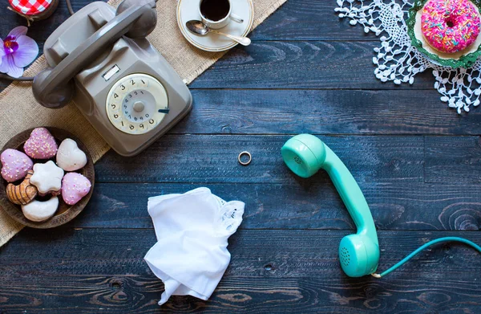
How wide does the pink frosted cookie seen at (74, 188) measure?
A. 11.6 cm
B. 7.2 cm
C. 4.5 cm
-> C.
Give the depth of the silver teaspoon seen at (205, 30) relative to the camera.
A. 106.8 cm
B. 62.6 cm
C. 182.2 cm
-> A.
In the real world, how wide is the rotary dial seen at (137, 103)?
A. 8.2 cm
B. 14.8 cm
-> A.
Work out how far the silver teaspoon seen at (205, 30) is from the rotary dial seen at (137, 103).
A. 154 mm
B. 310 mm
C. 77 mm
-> A.
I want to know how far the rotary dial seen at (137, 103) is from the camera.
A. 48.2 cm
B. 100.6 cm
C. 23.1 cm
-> B.
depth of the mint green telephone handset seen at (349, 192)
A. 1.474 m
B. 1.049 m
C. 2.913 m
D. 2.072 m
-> B.
